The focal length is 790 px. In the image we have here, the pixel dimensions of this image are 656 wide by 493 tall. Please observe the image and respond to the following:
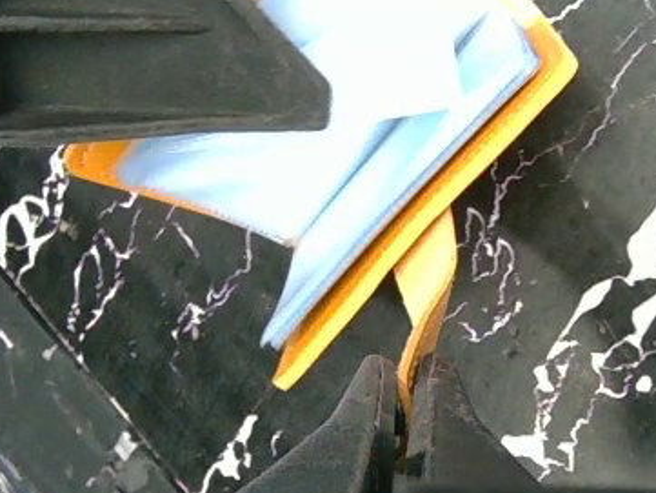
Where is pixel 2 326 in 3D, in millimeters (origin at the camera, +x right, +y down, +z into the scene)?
(-135, 34, 355)

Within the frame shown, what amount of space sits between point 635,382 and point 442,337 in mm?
59

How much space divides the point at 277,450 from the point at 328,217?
0.101m

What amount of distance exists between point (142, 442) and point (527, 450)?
0.510ft

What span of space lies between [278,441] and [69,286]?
0.366ft

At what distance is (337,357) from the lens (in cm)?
25.5

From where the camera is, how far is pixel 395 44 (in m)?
0.186

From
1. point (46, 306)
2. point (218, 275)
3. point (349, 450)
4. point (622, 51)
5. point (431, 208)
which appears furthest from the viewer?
point (46, 306)

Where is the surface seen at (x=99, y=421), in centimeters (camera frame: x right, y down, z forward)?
(-8.7, 6.8, 32.1)

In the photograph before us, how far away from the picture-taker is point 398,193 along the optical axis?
184mm

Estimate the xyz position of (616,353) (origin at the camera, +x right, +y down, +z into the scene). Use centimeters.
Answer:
(7.8, 2.9, 20.4)

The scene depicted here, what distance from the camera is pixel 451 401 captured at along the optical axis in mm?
113

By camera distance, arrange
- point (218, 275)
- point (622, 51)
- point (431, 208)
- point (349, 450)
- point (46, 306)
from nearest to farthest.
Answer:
point (349, 450) < point (431, 208) < point (622, 51) < point (218, 275) < point (46, 306)

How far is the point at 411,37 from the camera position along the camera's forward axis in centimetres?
18.4

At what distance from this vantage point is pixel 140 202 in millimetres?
303

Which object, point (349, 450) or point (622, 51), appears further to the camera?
point (622, 51)

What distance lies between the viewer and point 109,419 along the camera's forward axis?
317mm

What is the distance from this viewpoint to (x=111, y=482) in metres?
0.316

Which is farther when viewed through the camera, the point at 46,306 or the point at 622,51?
the point at 46,306

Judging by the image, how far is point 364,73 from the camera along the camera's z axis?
18.9 cm

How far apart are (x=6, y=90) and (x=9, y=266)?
0.185 m

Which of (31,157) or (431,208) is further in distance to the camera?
(31,157)

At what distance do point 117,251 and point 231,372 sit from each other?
68 mm
